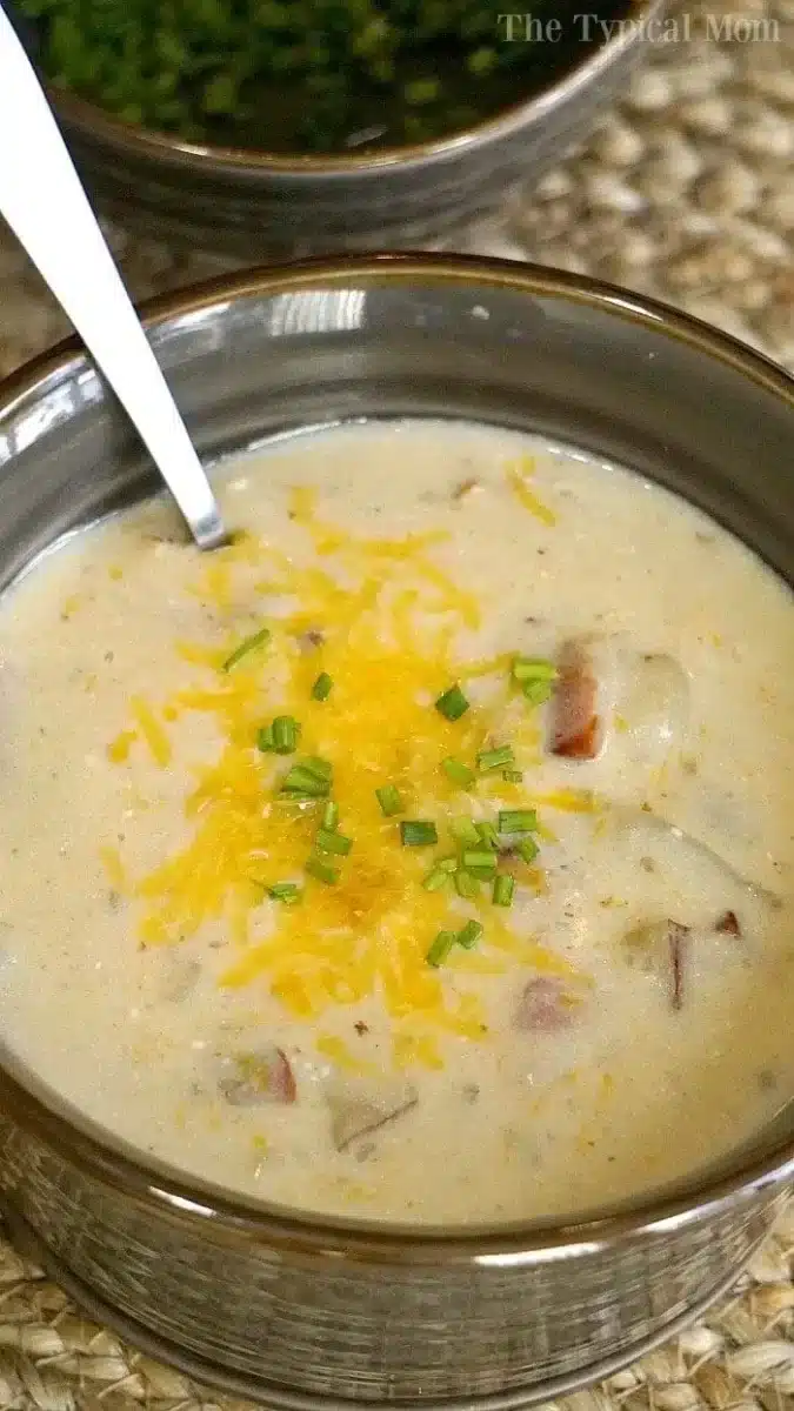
Prompt: Not the length, the width: how wide is the shredded cheddar cheese at (365, 749)? Reply in plain English.
Response: Maybe 6.9cm.

